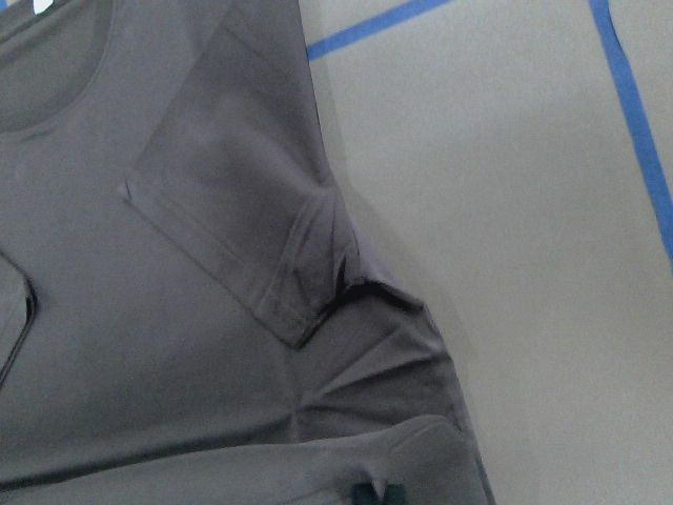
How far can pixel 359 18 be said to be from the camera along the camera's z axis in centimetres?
30.0

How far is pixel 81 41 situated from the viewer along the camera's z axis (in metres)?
0.36

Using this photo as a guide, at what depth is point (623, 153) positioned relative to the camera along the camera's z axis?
10.23 inches

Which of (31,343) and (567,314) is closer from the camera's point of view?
(567,314)

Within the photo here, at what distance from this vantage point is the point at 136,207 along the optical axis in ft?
1.13

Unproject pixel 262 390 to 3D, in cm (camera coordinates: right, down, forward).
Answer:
(-4.9, 9.0, 31.4)

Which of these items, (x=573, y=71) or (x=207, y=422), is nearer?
(x=573, y=71)

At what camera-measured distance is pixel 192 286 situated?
332 mm

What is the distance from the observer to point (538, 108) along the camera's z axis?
272 millimetres

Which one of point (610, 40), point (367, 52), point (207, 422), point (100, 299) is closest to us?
point (610, 40)

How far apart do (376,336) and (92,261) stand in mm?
219

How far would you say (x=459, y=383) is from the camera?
0.924ft

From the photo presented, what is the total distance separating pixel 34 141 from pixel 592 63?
0.39 metres

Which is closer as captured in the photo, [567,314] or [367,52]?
[567,314]

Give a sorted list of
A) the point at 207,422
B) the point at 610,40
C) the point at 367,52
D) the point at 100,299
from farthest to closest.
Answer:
the point at 100,299 → the point at 207,422 → the point at 367,52 → the point at 610,40

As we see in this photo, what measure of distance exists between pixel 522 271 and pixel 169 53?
0.889 feet

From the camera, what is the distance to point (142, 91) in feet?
1.12

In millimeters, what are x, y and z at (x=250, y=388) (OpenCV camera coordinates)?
(-57, 90, 317)

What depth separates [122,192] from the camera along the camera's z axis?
13.75 inches

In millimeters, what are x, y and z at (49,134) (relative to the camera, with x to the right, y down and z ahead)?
(-218, -89, 368)

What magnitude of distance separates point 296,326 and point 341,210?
78mm

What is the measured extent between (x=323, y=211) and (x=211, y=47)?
5.35 inches

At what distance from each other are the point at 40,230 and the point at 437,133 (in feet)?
1.00
